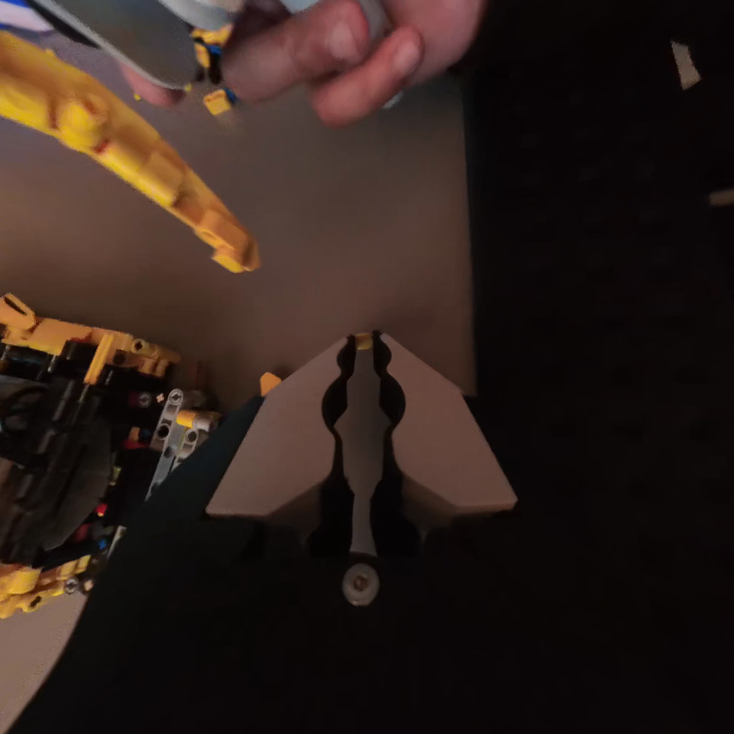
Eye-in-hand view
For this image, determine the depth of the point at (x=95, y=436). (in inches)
I'd estimate 5.1 inches.
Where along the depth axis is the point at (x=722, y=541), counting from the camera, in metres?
0.107 metres or so.
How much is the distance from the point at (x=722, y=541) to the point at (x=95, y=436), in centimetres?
Somewhere around 23.6 centimetres.
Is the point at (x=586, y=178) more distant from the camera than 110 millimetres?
yes
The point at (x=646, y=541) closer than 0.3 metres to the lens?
yes
